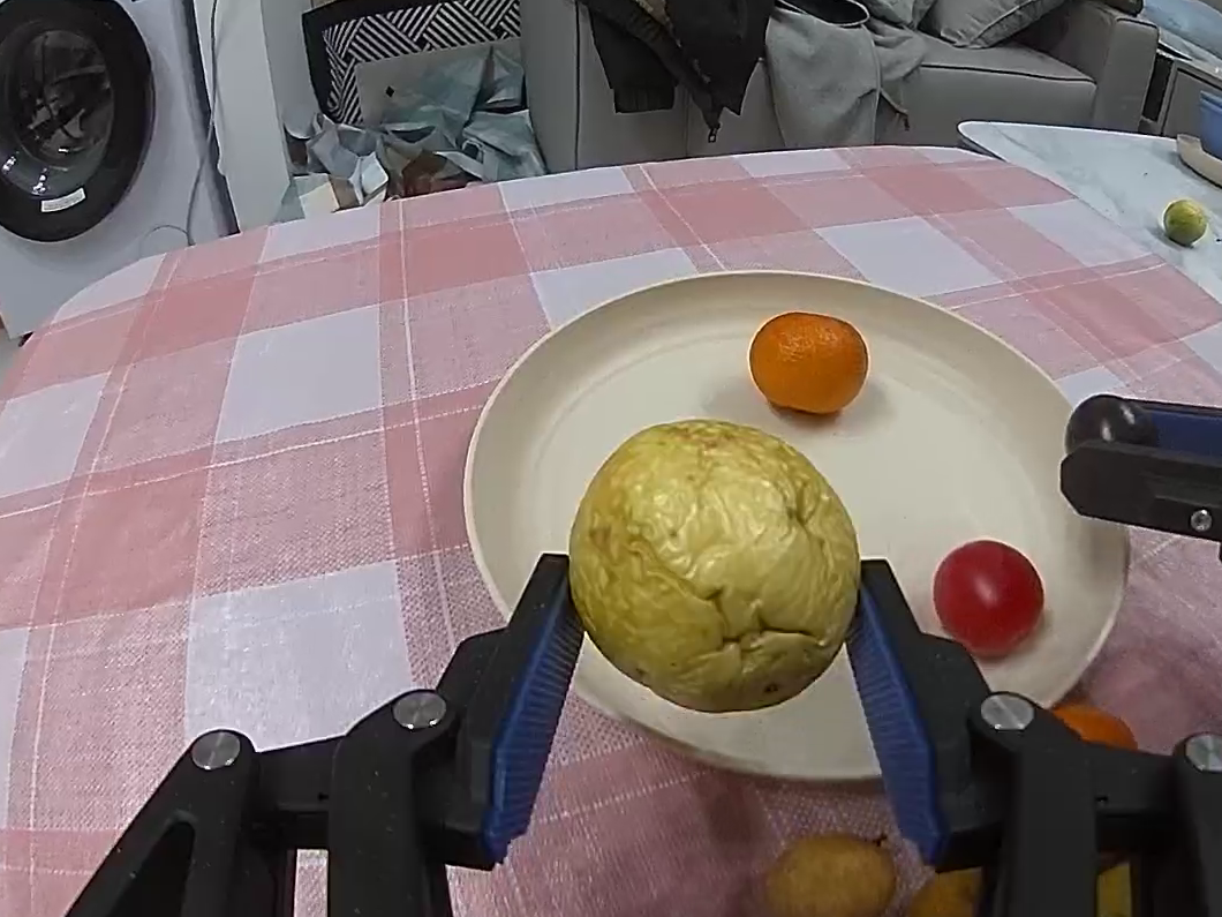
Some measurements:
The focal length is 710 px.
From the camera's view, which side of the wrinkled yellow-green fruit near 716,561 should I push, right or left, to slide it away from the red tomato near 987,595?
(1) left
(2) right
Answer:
2
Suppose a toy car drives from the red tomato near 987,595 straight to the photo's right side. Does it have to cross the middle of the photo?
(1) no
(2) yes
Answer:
1
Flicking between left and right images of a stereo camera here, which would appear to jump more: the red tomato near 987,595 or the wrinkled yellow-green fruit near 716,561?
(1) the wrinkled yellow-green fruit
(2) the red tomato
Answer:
1
